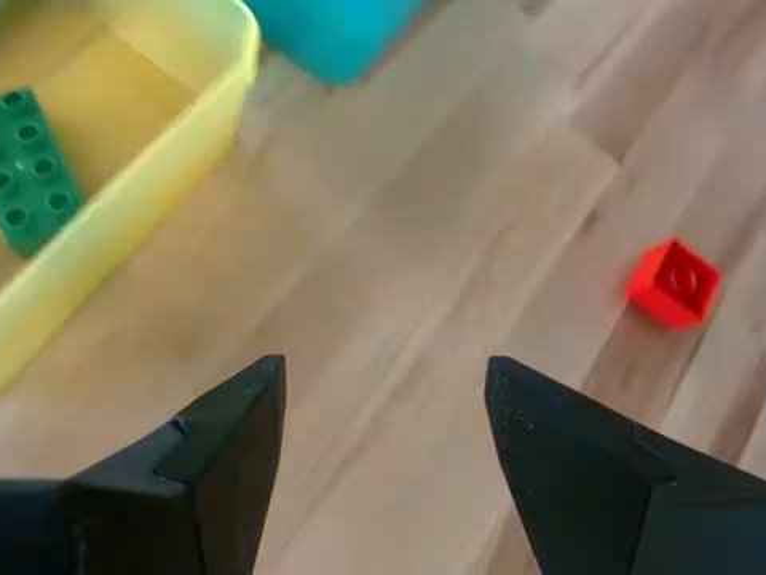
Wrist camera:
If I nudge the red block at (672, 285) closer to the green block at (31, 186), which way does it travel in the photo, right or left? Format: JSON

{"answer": "left"}

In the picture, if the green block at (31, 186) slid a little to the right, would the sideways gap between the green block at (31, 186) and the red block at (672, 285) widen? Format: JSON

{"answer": "no"}

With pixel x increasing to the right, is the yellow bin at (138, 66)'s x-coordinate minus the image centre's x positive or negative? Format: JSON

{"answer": "negative"}

